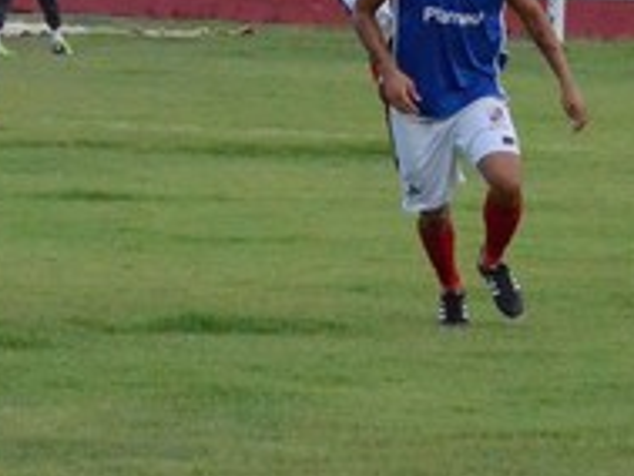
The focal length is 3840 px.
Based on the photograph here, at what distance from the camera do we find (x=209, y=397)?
1248 cm

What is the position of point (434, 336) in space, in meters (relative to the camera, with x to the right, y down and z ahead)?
(0.43, 0.36, 14.20)

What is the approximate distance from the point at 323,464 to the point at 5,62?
63.7 ft

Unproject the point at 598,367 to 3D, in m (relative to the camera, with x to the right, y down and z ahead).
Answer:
(0.97, 0.45, 13.34)

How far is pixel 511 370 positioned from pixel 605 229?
16.0 ft

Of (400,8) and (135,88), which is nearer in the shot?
(400,8)

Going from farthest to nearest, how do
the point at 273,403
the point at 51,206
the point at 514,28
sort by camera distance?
the point at 514,28
the point at 51,206
the point at 273,403

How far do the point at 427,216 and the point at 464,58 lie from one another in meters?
0.62

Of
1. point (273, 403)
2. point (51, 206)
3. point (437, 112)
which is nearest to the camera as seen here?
point (273, 403)

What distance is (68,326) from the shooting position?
1417 centimetres

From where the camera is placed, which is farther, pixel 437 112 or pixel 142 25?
pixel 142 25

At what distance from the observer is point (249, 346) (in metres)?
13.8

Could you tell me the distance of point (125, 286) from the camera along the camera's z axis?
1542cm

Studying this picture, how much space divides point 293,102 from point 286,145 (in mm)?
3935

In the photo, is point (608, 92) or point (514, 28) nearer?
point (608, 92)

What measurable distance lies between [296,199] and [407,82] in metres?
4.80

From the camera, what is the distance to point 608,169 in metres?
21.4

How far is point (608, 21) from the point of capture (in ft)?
113

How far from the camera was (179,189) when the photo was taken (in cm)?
1969

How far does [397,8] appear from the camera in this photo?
14718mm

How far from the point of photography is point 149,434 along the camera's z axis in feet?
38.2

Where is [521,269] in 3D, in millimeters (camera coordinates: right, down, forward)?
(869, 135, 16364)

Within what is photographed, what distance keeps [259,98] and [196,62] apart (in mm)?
3974
